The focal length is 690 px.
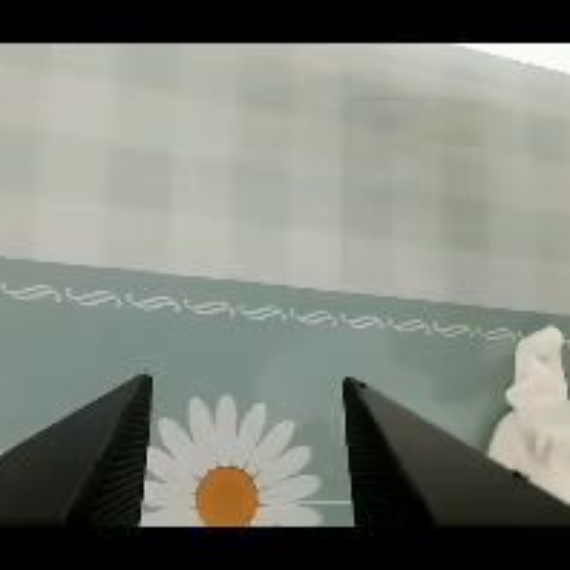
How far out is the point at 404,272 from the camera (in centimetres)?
47.5

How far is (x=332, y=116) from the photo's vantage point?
47.8 cm

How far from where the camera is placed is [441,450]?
0.297 feet

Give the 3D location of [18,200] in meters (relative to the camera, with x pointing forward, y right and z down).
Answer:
(0.393, -0.153, -0.049)

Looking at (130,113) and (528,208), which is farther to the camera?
(528,208)

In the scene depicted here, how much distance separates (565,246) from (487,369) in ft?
0.400

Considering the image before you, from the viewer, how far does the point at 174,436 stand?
15.68 inches

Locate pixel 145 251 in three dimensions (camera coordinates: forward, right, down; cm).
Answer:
(41.4, -8.4, -2.0)

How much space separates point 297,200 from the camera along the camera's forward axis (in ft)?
1.499

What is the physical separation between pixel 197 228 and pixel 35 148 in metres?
0.106

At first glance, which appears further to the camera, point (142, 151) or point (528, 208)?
point (528, 208)

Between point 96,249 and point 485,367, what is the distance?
273 mm

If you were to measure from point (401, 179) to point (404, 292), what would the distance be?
8.0 centimetres

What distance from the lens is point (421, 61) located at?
514 mm

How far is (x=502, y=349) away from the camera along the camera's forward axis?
19.32 inches

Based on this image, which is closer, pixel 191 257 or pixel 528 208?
pixel 191 257

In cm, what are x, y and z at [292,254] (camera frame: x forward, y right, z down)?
(44.8, 0.5, -2.0)

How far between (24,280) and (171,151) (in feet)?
0.395

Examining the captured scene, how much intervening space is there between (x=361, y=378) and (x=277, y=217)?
118 mm

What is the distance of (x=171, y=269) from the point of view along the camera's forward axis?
41.7 cm

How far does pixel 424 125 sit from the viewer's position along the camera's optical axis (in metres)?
0.505
